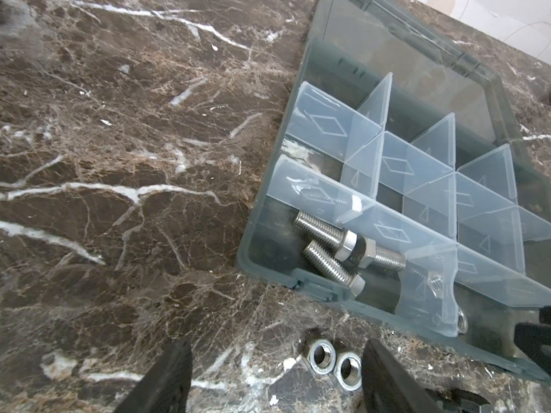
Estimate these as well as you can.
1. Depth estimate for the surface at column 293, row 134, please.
237 mm
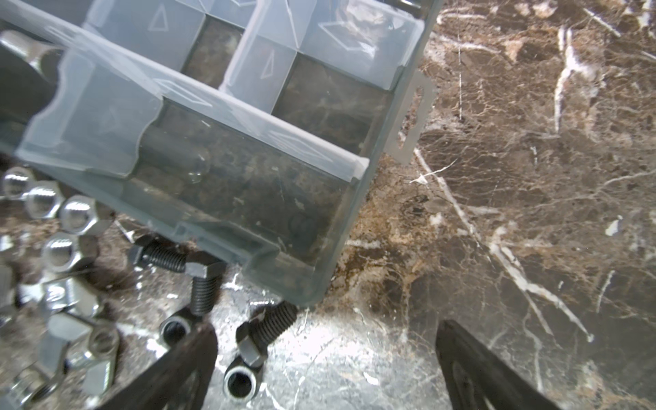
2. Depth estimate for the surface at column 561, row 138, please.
155 mm
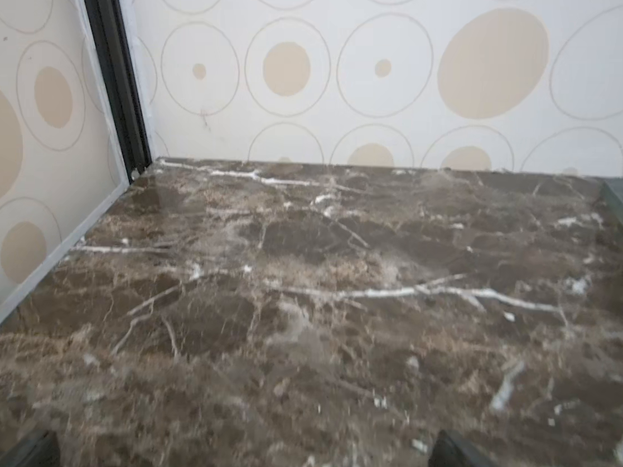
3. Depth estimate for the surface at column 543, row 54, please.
447 mm
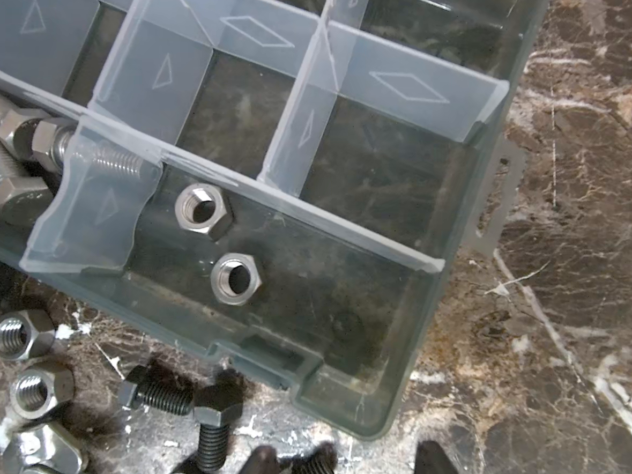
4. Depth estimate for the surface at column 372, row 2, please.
197 mm
